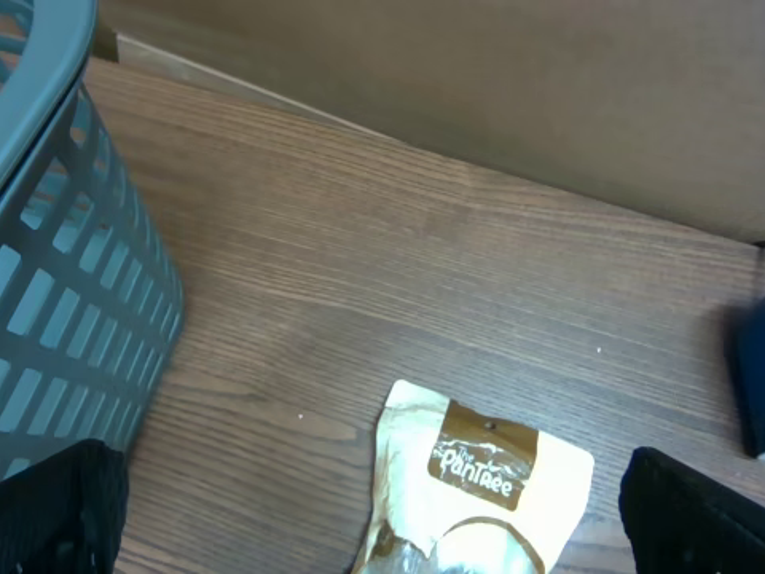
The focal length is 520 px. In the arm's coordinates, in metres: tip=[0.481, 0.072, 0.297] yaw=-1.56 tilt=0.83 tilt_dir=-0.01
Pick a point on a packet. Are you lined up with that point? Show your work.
Packet: pixel (482, 480)
Where the gripper would land if lowered straight down: (353, 488)
Gap right in the picture ≈ 0.089 m
Gap up in the picture ≈ 0.006 m
Picture right, in the arm's axes = (cos(yaw), sin(yaw)) = (cos(-1.56), sin(-1.56)) = (0.011, -1.000)
Picture up, in the arm's axes = (-sin(yaw), cos(yaw)) = (1.000, 0.011)
Move = gap right * picture right + gap up * picture up = 0.089 * (0.011, -1.000) + 0.006 * (1.000, 0.011) = (0.007, -0.089) m
Target = tip + move = (0.481, 0.072) + (0.007, -0.089) = (0.488, -0.017) m
Distance to move = sqrt(0.007^2 + (-0.089)^2) = 0.089 m
Lined up (within 0.02 m)? 0.089 >= 0.02, so no
